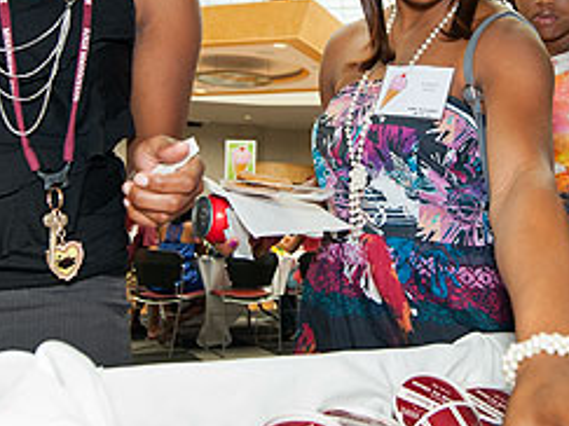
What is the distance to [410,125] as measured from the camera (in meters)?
1.39

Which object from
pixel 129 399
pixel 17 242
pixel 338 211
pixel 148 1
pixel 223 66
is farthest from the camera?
pixel 223 66

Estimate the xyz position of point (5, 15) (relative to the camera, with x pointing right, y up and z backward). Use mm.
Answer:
(-428, 304, -1152)

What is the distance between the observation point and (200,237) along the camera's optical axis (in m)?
1.19

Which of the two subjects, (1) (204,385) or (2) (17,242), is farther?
(2) (17,242)

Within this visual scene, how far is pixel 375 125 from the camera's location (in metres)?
1.44

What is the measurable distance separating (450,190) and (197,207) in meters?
0.48

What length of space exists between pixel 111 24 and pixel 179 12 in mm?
132

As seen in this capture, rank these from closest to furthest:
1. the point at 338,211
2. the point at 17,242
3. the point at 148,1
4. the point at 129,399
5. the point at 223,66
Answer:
the point at 129,399, the point at 17,242, the point at 148,1, the point at 338,211, the point at 223,66

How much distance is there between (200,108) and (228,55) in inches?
430

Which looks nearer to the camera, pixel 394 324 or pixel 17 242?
pixel 17 242

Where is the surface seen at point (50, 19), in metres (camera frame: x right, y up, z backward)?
(-0.37, 0.30, -1.17)

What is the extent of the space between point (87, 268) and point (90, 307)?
6 centimetres

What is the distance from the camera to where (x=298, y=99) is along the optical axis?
1923 cm

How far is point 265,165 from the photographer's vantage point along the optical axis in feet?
70.1

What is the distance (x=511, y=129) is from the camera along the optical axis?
119 cm

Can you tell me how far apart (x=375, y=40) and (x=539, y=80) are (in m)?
0.46

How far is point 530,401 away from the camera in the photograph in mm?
686

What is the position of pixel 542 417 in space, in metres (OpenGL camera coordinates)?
(0.22, -0.17, -0.66)

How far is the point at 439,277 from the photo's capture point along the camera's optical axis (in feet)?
4.48

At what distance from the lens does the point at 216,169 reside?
22967 millimetres

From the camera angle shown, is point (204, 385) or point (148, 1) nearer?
point (204, 385)

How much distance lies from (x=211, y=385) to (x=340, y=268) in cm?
71
